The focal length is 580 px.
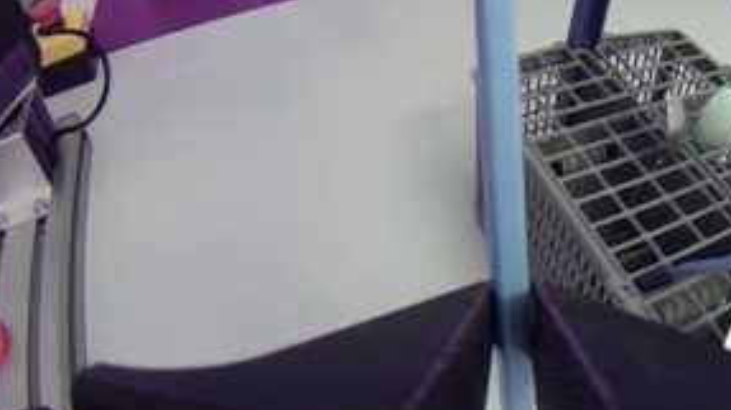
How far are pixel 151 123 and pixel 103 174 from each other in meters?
0.069

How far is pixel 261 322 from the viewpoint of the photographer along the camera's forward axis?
35.7 centimetres

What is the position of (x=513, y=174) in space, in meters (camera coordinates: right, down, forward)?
(0.024, -0.005, 0.092)

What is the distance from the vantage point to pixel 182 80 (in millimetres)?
546

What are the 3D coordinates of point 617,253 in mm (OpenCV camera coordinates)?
(100, 21, 217)

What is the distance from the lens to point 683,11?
21.70 inches

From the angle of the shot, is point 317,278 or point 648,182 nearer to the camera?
point 648,182

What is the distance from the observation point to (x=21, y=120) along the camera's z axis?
369 mm

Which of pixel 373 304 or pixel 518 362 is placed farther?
pixel 373 304

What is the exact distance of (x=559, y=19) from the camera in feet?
1.819

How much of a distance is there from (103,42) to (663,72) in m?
0.597

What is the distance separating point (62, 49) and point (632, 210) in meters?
0.553

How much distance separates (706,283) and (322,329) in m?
0.223

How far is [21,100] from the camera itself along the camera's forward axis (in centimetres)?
38.1

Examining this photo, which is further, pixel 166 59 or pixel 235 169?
pixel 166 59

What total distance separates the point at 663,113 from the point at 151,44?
21.08 inches

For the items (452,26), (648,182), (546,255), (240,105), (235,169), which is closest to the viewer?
(648,182)

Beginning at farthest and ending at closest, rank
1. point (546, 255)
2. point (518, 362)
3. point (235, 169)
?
point (235, 169)
point (546, 255)
point (518, 362)

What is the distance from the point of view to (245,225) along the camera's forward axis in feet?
1.348

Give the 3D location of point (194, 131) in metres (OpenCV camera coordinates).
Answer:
(-0.151, -0.060, 0.489)

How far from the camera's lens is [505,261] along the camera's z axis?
96mm

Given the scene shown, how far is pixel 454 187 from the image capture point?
41.3 centimetres
